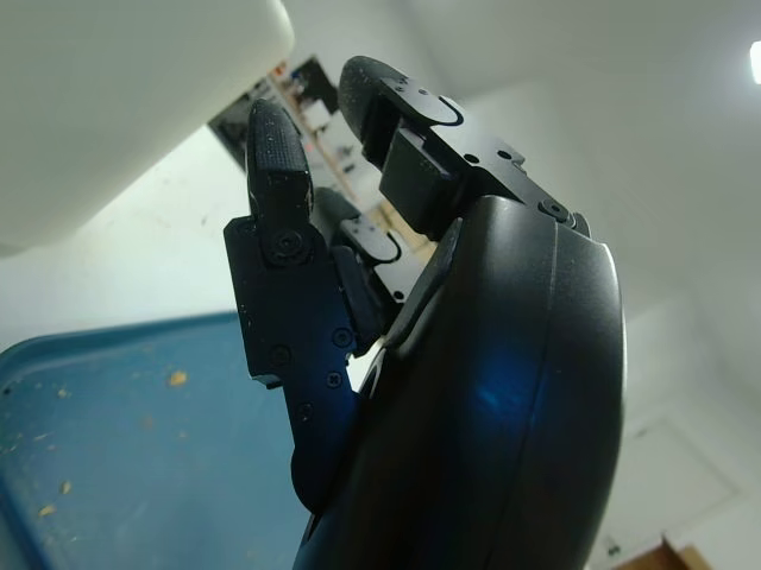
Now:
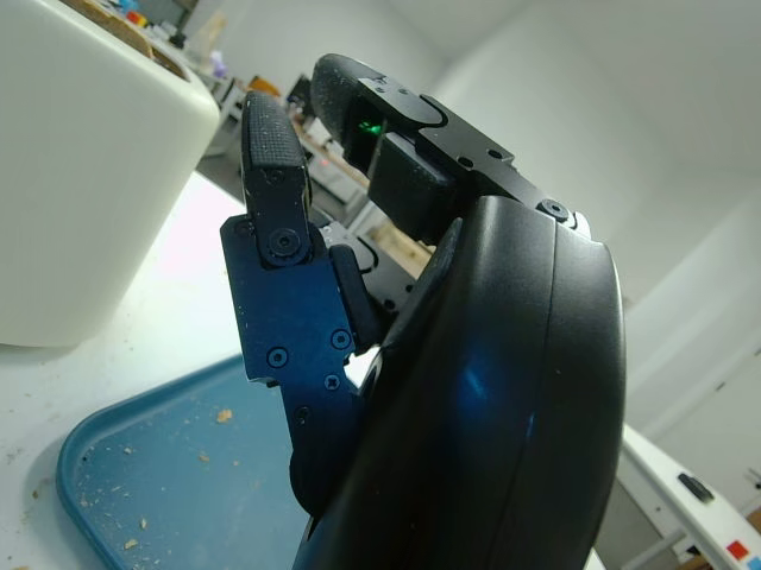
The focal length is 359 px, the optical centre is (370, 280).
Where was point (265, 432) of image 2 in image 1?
[218, 408]
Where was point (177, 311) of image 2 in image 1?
[147, 247]
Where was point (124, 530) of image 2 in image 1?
[40, 492]
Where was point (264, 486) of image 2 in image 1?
[207, 468]
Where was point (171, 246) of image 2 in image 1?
[153, 174]
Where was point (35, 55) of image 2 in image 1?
out of view
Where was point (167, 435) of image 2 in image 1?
[111, 385]
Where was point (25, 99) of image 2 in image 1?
out of view
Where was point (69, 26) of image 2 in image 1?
out of view
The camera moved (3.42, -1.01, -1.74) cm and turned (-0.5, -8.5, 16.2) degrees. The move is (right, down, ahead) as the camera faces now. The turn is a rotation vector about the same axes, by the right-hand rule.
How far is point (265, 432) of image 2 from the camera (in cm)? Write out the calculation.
Same point in image 1: (218, 408)
Lens distortion: small
With the camera's turn undone = (218, 408) rotated by (0.5, 8.5, -16.2) degrees = (316, 428)
Parallax in x = 316 − 265 = 51 px
Pixels from centre = 316 − 370 = -54 px
Depth = (focal length × move right − pixels from centre × move ahead) / parallax = (359 × 3.42 − (-54) × (-1.74)) / 51 = (1227.78 − 93.96) / 51 = 1133.82 / 51 = 22.2 cm
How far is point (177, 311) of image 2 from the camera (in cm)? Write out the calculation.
Same point in image 1: (147, 247)
Lens distortion: small
With the camera's turn undone = (147, 247) rotated by (0.5, 8.5, -16.2) degrees = (214, 298)
Parallax in x = 214 − 177 = 37 px
Pixels from centre = 214 − 370 = -156 px
Depth = (focal length × move right − pixels from centre × move ahead) / parallax = (359 × 3.42 − (-156) × (-1.74)) / 37 = (1227.78 − 271.44) / 37 = 956.34 / 37 = 25.8 cm
